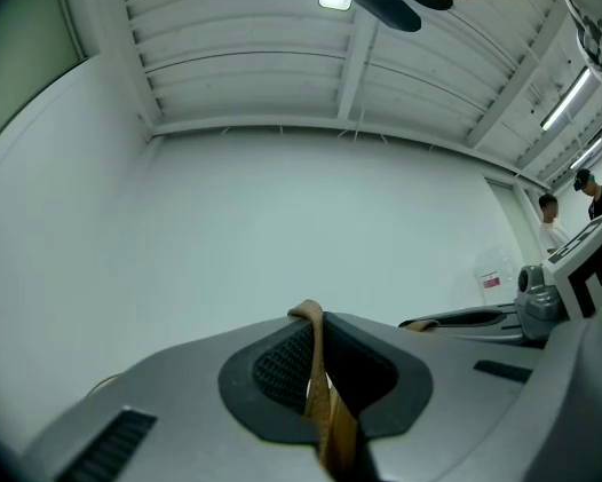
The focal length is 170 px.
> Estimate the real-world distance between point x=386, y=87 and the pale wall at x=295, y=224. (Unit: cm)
182.9 centimetres
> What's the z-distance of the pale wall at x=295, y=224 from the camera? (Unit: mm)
1320 millimetres
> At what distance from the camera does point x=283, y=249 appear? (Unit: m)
1.239 metres
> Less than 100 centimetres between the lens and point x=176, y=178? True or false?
false
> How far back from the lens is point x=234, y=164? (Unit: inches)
61.1 inches
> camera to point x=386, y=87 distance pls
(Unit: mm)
1346 millimetres
